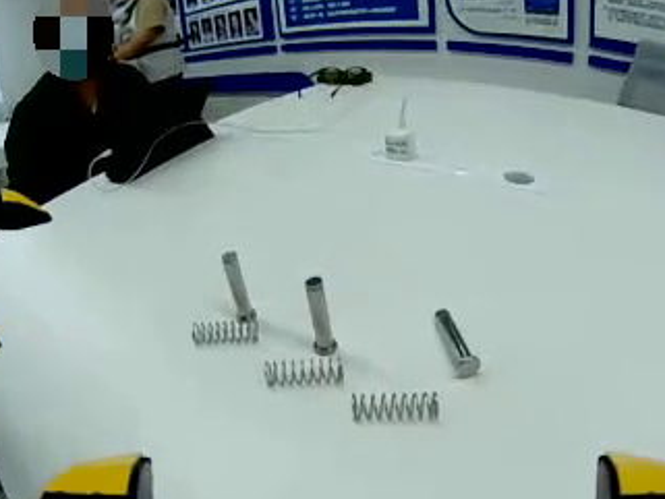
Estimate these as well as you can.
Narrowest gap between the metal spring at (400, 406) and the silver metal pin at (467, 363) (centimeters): 2.4
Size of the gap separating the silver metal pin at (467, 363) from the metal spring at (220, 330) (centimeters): 13.2
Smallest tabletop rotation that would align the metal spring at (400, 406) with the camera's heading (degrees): 78
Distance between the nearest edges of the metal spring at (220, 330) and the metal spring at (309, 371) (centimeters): 3.5
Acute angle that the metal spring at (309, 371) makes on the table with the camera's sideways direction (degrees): 3
